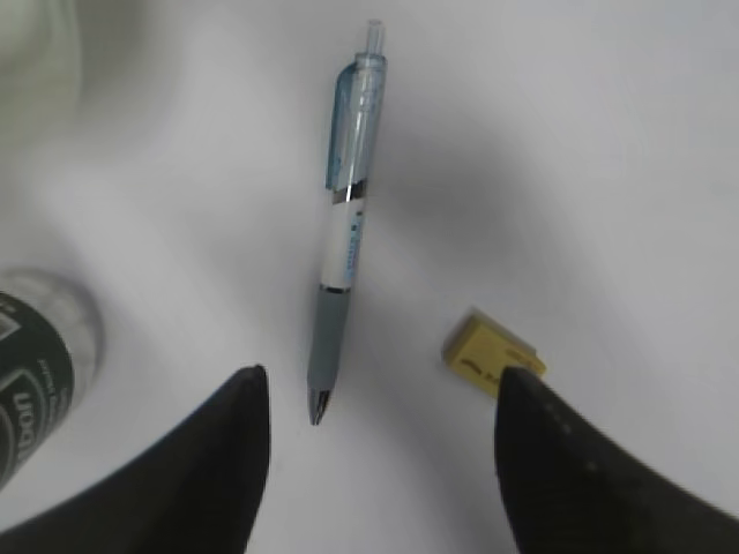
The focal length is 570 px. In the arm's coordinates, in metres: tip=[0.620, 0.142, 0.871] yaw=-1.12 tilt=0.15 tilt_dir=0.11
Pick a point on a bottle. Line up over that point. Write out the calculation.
Bottle: pixel (50, 320)
Where the gripper would land: (365, 291)
Error right in the picture ~ -0.101 m
Error up in the picture ~ 0.000 m
Picture right, in the arm's axes = (cos(yaw), sin(yaw)) = (cos(-1.12), sin(-1.12)) = (0.436, -0.900)
Picture up, in the arm's axes = (-sin(yaw), cos(yaw)) = (0.900, 0.436)
Move = error right * picture right + error up * picture up = -0.101 * (0.436, -0.900) + 0.000 * (0.900, 0.436) = (-0.044, 0.091) m
Target = tip + move = (0.620, 0.142) + (-0.044, 0.091) = (0.576, 0.233) m
Distance to move = sqrt((-0.044)**2 + 0.091**2) = 0.101 m
Already lined up (within 0.02 m)? 0.101 >= 0.02, so no
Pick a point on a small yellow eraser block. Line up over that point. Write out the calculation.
Small yellow eraser block: pixel (483, 346)
Where the gripper would land: (365, 291)
Error right in the picture ~ 0.044 m
Error up in the picture ~ -0.019 m
Picture right, in the arm's axes = (cos(yaw), sin(yaw)) = (cos(-1.12), sin(-1.12)) = (0.436, -0.900)
Picture up, in the arm's axes = (-sin(yaw), cos(yaw)) = (0.900, 0.436)
Move = error right * picture right + error up * picture up = 0.044 * (0.436, -0.900) + (-0.019) * (0.900, 0.436) = (0.002, -0.048) m
Target = tip + move = (0.620, 0.142) + (0.002, -0.048) = (0.622, 0.094) m
Distance to move = sqrt(0.002**2 + (-0.048)**2) = 0.048 m
Already lined up (within 0.02 m)? 0.048 >= 0.02, so no
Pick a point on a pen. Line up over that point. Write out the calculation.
Pen: pixel (360, 83)
Where the gripper would land: (365, 291)
Error right in the picture ~ -0.001 m
Error up in the picture ~ 0.075 m
Picture right, in the arm's axes = (cos(yaw), sin(yaw)) = (cos(-1.12), sin(-1.12)) = (0.436, -0.900)
Picture up, in the arm's axes = (-sin(yaw), cos(yaw)) = (0.900, 0.436)
Move = error right * picture right + error up * picture up = -0.001 * (0.436, -0.900) + 0.075 * (0.900, 0.436) = (0.067, 0.034) m
Target = tip + move = (0.620, 0.142) + (0.067, 0.034) = (0.687, 0.176) m
Distance to move = sqrt(0.067**2 + 0.034**2) = 0.075 m
Already lined up (within 0.02 m)? 0.075 >= 0.02, so no
